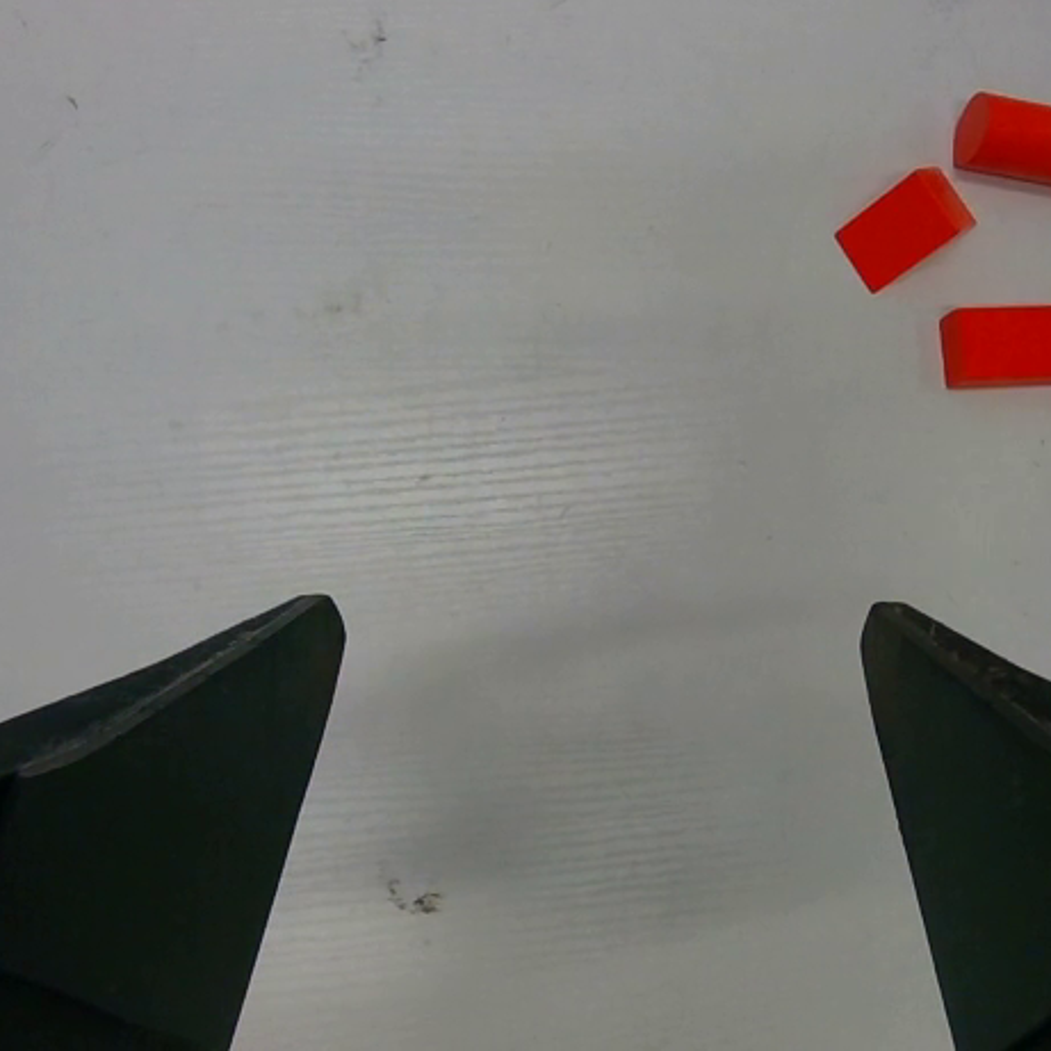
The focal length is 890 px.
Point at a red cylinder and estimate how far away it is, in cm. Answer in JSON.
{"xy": [1045, 144], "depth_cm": 29.5}
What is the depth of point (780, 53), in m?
0.305
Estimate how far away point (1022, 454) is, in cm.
30.9
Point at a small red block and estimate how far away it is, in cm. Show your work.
Pixel: (919, 217)
Edges: (850, 262), (953, 191)
Size in pixels = √((953 − 850)² + (262 − 191)²) = 125 px
True size ≈ 4.0 cm
Depth = focal length × true size ÷ size in pixels = 890 × 4.0 ÷ 125 = 28.5 cm
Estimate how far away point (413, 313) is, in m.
0.282
